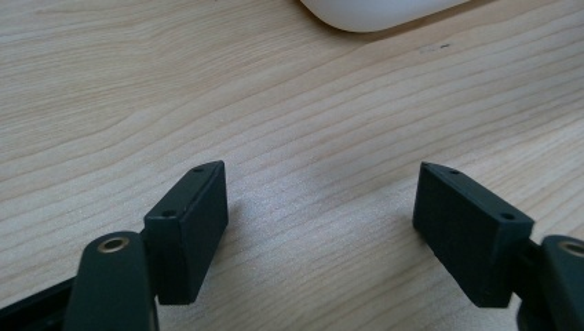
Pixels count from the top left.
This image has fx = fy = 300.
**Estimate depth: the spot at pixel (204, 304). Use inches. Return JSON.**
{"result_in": 3.7}

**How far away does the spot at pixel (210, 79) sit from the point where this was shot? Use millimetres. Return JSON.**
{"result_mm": 140}

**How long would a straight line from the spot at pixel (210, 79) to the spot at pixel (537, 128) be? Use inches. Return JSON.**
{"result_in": 5.8}

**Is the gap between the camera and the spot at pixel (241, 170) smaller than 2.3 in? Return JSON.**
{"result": false}

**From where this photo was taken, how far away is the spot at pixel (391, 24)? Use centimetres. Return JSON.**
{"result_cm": 14.6}

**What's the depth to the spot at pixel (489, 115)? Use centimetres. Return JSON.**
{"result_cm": 13.0}

